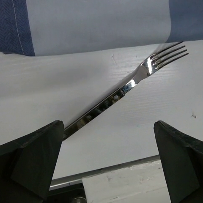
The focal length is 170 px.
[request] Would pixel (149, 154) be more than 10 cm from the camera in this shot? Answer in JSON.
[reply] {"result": true}
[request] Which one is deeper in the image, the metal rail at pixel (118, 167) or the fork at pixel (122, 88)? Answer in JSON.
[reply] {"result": "metal rail"}
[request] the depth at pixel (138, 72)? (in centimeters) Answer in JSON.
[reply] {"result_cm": 22.3}
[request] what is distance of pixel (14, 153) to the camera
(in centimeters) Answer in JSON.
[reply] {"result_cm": 8.1}
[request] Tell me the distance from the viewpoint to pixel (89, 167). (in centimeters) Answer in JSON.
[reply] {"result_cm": 28.2}
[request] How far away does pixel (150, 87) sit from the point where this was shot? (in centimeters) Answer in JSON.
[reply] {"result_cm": 23.8}
